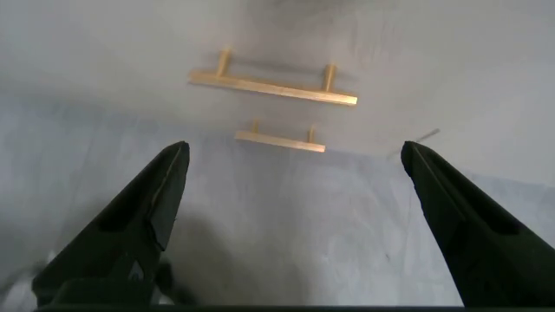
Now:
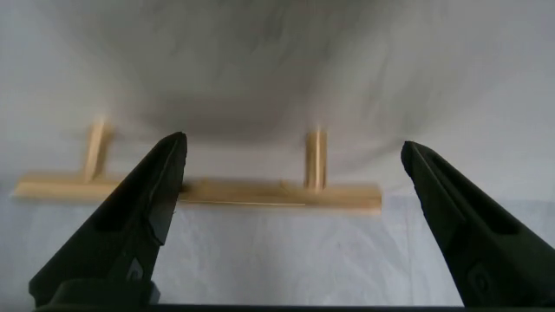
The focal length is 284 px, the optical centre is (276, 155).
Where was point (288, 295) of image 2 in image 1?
[304, 230]
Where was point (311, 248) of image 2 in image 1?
[328, 197]
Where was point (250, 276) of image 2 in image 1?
[277, 211]
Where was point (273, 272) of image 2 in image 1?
[295, 211]
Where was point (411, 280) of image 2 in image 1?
[406, 236]
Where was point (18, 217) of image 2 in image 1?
[116, 142]
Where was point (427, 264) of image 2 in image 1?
[421, 226]
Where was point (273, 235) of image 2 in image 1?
[299, 182]
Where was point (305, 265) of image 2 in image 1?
[321, 210]
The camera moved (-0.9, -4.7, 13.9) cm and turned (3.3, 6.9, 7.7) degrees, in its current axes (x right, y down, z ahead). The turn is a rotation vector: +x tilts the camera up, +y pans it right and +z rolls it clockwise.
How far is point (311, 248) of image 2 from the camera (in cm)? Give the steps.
Match in image 1: (328, 197)
Lens distortion: small
Corrected for the turn = (328, 197) rotated by (-3.3, -6.9, -7.7) degrees = (300, 208)
Shift in y = 208 - 248 = -40 px
Pixels from centre = 208 - 155 = 53 px
Depth = (focal length × move down - pixels from centre × move ahead) / shift = (284 × (-4.7) - 53 × 13.9) / (-40) = (-1334.8 - 736.7) / (-40) = -2071.5 / (-40) = 51.8 cm
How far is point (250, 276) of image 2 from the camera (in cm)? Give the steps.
Match in image 1: (277, 211)
Lens distortion: small
Corrected for the turn = (277, 211) rotated by (-3.3, -6.9, -7.7) degrees = (251, 230)
Shift in y = 230 - 276 = -46 px
Pixels from centre = 230 - 155 = 75 px
Depth = (focal length × move down - pixels from centre × move ahead) / shift = (284 × (-4.7) - 75 × 13.9) / (-46) = (-1334.8 - 1042.5) / (-46) = -2377.3 / (-46) = 51.7 cm
